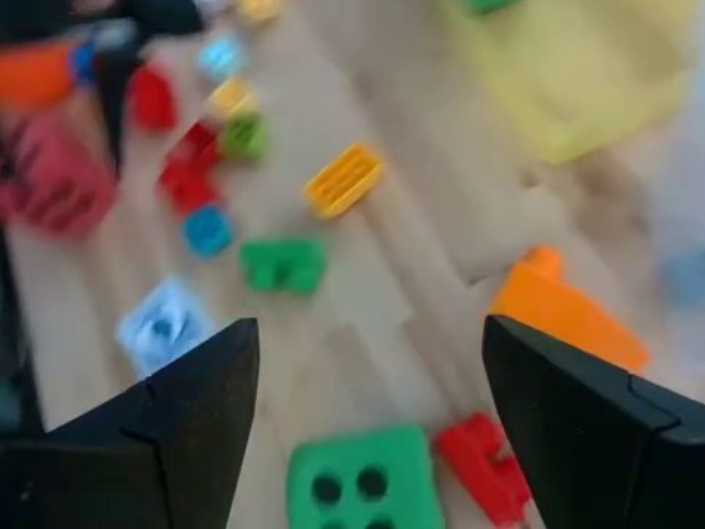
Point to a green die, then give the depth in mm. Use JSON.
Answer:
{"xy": [362, 478], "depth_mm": 259}

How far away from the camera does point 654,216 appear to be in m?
0.341

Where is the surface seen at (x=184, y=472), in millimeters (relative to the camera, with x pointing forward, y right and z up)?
(64, -23, -28)

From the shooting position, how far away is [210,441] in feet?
0.241

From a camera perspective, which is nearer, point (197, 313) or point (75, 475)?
point (75, 475)

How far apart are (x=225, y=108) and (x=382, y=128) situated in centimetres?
14.3

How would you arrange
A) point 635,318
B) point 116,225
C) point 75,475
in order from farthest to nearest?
point 116,225 > point 635,318 > point 75,475

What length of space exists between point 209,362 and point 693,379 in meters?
0.334

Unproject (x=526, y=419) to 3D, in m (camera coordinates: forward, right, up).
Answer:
(0.090, 0.032, -0.029)

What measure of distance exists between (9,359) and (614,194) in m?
0.498

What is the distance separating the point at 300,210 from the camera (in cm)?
40.3

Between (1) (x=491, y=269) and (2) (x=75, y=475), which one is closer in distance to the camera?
(2) (x=75, y=475)

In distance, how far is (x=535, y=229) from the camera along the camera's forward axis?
14.00 inches

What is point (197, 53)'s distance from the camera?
0.484m

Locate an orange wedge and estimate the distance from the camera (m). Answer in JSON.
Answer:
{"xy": [567, 318], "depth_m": 0.302}

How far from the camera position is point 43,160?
377mm

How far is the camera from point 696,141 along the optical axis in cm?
35.0

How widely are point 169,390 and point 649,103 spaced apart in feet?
1.350

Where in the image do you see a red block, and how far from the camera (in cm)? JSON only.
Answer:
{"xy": [486, 463], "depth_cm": 29.2}

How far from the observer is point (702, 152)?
13.65 inches
